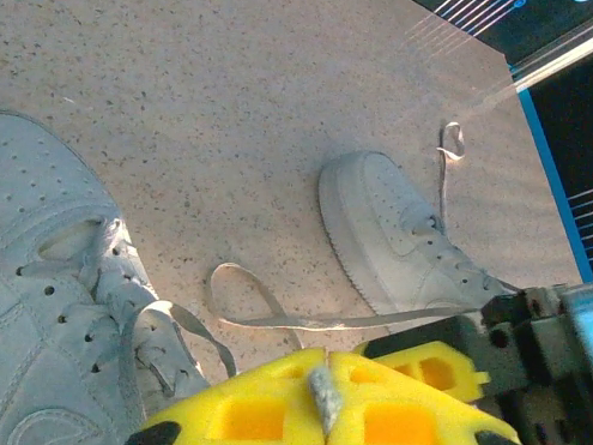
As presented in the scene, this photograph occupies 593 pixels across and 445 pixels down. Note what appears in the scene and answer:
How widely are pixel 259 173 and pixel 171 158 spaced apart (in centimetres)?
7.2

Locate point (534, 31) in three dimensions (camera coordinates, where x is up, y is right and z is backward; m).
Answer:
(0.326, 0.409, -0.763)

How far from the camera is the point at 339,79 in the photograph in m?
0.479

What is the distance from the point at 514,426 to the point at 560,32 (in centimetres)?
83.4

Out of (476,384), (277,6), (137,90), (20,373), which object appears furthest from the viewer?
(277,6)

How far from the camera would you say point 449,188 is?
543mm

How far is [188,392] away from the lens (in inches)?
7.06

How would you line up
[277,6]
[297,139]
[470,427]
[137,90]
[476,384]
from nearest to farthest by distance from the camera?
[470,427] < [476,384] < [137,90] < [297,139] < [277,6]

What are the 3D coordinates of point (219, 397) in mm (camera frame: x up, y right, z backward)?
(-27, -12, -72)

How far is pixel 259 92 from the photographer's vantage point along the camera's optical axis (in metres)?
0.401

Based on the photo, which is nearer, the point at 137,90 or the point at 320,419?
the point at 320,419

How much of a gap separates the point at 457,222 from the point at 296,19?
0.284 meters

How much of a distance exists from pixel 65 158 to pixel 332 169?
21.9 cm

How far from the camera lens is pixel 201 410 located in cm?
6.9

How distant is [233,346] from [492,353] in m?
0.198

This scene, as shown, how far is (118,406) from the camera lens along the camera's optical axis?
176 mm

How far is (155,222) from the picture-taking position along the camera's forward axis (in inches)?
11.97

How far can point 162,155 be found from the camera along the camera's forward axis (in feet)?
1.062

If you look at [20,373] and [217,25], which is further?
[217,25]

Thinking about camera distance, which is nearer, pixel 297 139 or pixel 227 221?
pixel 227 221

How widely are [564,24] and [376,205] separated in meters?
0.643

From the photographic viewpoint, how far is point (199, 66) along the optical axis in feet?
1.210

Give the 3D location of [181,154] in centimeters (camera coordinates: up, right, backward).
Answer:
(4.8, -8.1, -33.3)
